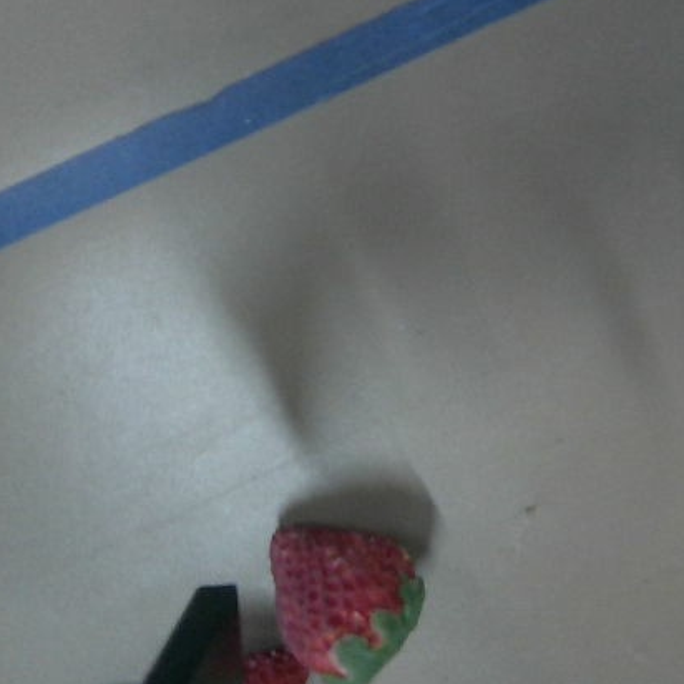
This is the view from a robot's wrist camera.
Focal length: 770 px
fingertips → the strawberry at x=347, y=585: 2.5 centimetres
